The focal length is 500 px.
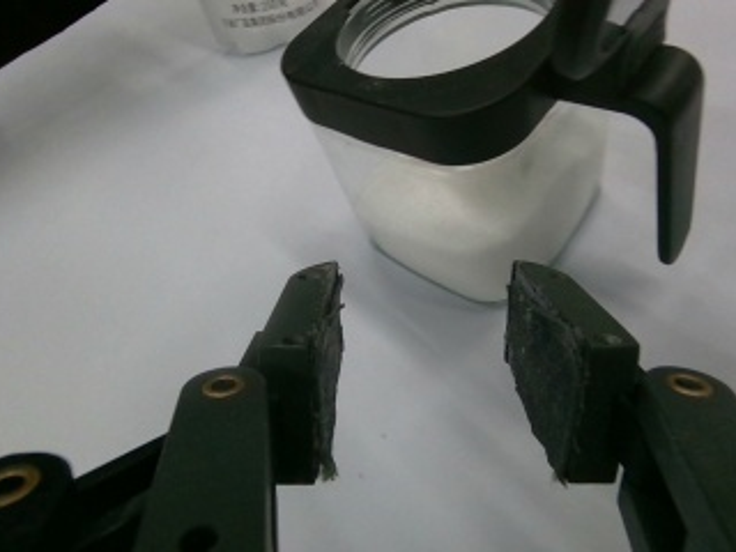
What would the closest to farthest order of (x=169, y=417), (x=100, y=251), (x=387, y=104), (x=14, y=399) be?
1. (x=387, y=104)
2. (x=169, y=417)
3. (x=14, y=399)
4. (x=100, y=251)

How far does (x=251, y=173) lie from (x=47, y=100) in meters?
0.232

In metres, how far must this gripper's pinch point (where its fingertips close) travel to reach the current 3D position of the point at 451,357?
0.055

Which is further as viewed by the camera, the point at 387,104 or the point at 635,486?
the point at 387,104

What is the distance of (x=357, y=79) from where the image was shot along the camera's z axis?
4.74 inches

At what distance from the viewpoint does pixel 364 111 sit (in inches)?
4.67

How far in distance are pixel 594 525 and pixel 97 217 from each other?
0.862 feet

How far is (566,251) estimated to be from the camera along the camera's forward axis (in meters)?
0.170

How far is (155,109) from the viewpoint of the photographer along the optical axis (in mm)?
317

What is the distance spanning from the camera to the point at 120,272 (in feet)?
0.771

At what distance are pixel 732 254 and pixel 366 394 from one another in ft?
0.405

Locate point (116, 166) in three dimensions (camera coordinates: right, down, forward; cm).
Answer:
(-14.4, -6.3, 29.1)

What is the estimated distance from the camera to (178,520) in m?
0.050

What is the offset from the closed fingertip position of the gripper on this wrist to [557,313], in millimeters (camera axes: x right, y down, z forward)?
(17, 0, -34)

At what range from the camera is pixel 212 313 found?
20.3 centimetres

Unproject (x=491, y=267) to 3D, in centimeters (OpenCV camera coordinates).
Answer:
(3.8, -0.3, 15.3)

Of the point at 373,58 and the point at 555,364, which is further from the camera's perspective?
the point at 373,58

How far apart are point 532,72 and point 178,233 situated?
186 millimetres

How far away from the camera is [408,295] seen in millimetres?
179

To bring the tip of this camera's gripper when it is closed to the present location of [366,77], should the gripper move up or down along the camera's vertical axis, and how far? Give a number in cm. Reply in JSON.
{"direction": "up", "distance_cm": 5.4}

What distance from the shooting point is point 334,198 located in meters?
0.220

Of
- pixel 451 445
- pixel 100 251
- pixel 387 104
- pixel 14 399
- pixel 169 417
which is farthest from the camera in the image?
pixel 100 251

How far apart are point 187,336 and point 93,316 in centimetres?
5.5

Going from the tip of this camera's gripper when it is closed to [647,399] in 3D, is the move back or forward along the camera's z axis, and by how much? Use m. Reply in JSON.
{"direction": "back", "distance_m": 0.046}

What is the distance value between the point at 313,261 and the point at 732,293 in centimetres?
14.3

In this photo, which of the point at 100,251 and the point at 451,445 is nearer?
the point at 451,445

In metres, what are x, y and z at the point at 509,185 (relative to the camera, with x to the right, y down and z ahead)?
(0.040, -0.026, 0.140)
